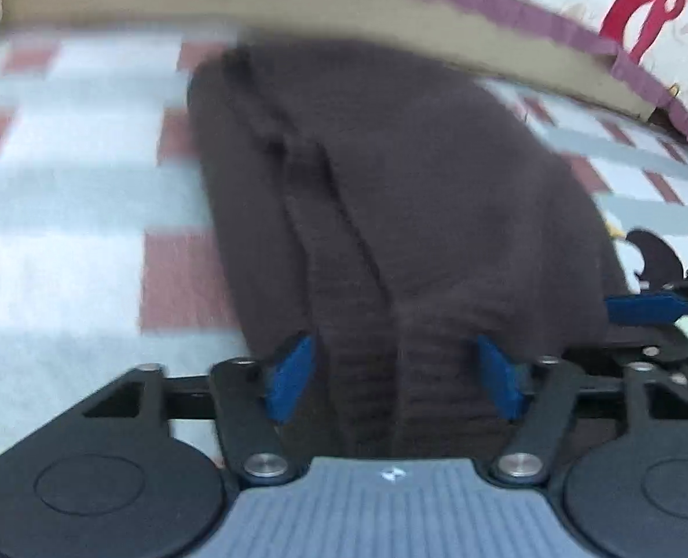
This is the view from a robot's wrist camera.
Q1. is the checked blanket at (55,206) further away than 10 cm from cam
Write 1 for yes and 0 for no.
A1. 1

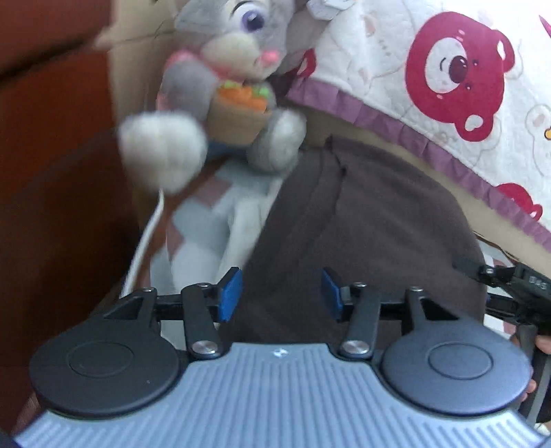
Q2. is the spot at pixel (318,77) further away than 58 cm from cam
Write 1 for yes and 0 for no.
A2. 0

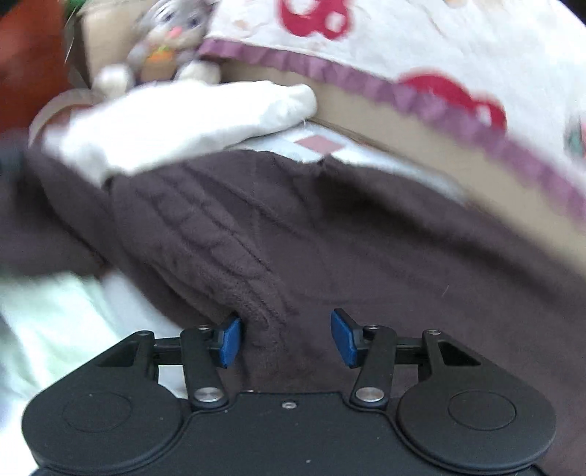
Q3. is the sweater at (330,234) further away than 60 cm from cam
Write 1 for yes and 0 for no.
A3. 0

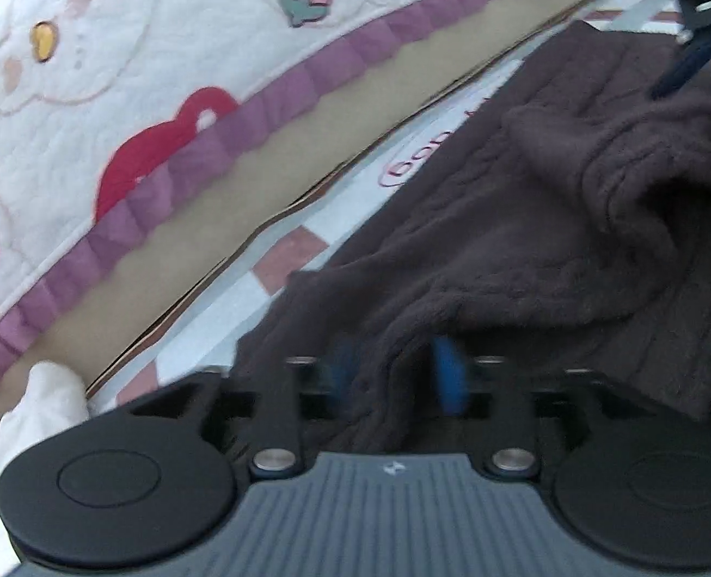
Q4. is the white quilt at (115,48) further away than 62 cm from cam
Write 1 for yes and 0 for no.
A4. 0

